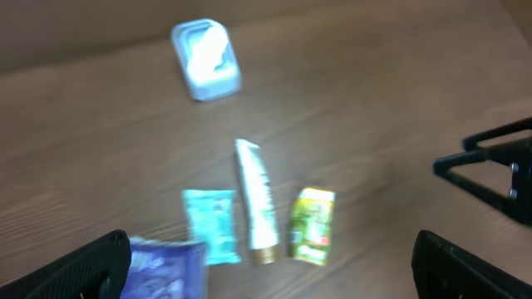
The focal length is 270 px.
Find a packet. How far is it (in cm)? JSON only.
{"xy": [208, 203], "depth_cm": 46.6}
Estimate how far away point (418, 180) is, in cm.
56.4
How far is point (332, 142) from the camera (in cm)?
56.2
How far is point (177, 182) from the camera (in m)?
0.500
